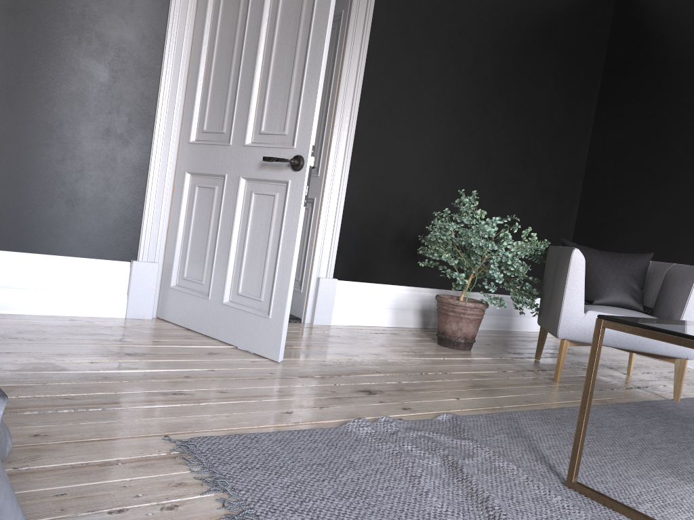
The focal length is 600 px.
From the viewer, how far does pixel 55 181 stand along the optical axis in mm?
3220

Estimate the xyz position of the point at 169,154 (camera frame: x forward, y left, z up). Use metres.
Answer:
(3.54, 1.04, 0.69)

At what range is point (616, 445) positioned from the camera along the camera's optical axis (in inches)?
96.3

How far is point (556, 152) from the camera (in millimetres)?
5606

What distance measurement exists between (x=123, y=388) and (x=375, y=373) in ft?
4.27

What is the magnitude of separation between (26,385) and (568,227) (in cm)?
508

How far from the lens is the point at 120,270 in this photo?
3.46m

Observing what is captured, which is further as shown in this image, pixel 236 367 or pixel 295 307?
pixel 295 307

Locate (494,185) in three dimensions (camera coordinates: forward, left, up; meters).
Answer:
(5.19, -1.27, 0.75)

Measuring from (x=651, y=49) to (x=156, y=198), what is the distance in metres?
4.62

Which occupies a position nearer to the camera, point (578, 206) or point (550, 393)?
point (550, 393)

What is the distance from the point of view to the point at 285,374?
2.79 meters

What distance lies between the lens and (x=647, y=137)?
5415 mm

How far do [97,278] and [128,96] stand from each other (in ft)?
3.41

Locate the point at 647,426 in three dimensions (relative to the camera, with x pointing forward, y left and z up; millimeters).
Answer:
(2812, -1407, -726)

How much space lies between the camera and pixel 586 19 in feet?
18.3

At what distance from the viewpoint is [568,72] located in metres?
5.54

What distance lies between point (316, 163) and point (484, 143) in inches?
61.0

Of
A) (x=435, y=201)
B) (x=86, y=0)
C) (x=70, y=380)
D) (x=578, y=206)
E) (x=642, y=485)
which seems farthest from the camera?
(x=578, y=206)

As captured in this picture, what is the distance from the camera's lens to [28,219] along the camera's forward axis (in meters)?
3.17

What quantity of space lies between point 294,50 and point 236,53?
1.47 ft

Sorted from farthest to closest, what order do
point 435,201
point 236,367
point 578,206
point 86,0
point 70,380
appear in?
point 578,206 → point 435,201 → point 86,0 → point 236,367 → point 70,380

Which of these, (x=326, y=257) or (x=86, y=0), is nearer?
(x=86, y=0)
